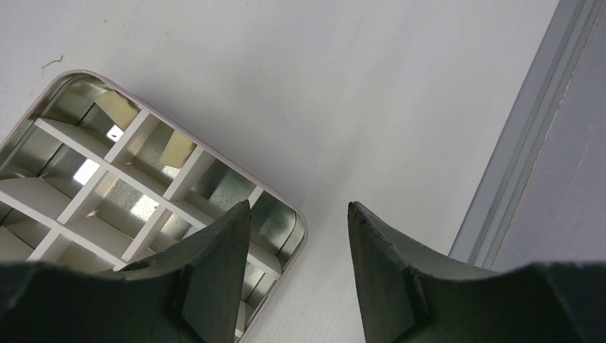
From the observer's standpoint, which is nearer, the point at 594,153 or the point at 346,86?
the point at 346,86

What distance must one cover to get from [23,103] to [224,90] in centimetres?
14.4

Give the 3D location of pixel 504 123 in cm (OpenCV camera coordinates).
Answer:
(19.9, -4.8, 30.1)

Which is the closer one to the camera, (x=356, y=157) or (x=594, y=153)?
(x=356, y=157)

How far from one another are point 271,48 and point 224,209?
13.8cm

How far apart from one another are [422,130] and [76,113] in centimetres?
27.8

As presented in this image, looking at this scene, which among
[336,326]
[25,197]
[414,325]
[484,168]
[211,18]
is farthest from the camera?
[484,168]

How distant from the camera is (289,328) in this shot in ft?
0.861

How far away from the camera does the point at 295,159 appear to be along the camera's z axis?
0.262m

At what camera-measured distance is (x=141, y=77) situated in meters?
0.238

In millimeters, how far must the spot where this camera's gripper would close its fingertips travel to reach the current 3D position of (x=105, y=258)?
129

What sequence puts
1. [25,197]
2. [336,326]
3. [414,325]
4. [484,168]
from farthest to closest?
[484,168] > [336,326] > [25,197] > [414,325]

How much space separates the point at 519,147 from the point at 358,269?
301 millimetres

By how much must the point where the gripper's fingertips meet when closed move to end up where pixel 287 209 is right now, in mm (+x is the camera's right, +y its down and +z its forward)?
(-10, 14, 108)

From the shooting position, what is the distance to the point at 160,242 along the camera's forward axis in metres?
0.239

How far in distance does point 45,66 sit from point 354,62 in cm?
24.0

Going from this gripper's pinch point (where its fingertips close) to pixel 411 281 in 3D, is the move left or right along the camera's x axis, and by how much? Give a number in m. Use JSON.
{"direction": "right", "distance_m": 0.024}

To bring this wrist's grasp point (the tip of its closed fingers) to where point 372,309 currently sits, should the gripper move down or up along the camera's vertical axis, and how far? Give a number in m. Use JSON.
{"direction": "down", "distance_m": 0.027}

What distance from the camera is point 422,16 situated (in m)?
0.283

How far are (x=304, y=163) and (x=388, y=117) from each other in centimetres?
8.8

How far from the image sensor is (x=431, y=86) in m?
0.285

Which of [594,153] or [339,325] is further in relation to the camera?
[594,153]

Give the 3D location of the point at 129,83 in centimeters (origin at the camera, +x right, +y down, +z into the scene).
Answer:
(-13.3, -6.9, 23.7)

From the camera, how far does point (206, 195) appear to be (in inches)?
9.75

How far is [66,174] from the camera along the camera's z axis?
0.226 meters

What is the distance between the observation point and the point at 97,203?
0.733 ft

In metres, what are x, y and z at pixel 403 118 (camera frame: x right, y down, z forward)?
(0.093, -0.049, 0.280)
